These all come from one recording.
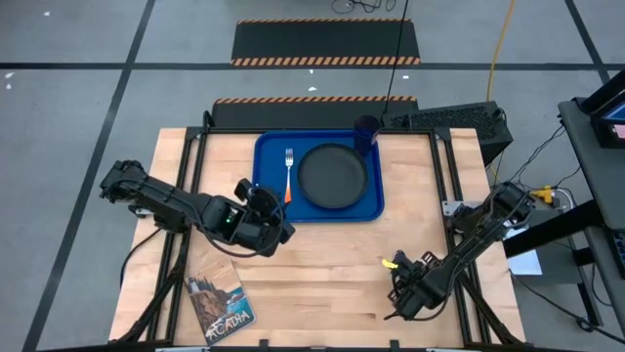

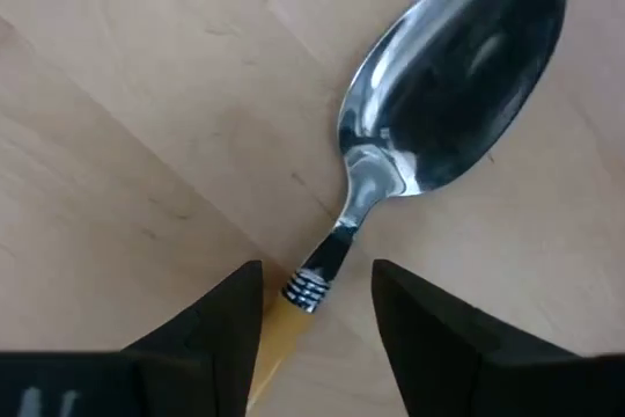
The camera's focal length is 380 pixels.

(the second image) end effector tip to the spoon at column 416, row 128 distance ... 1.9 in.
